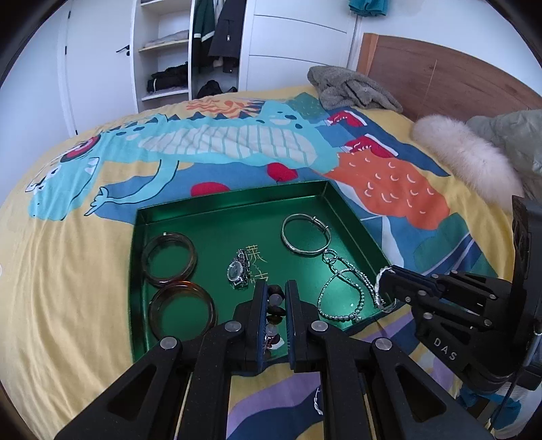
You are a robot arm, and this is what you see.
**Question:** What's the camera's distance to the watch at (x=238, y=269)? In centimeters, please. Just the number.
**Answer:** 22.6

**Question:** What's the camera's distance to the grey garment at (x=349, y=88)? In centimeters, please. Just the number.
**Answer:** 55.1

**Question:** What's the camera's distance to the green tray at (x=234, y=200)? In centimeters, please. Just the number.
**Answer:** 29.6

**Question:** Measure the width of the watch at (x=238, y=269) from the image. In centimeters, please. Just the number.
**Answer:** 2.7

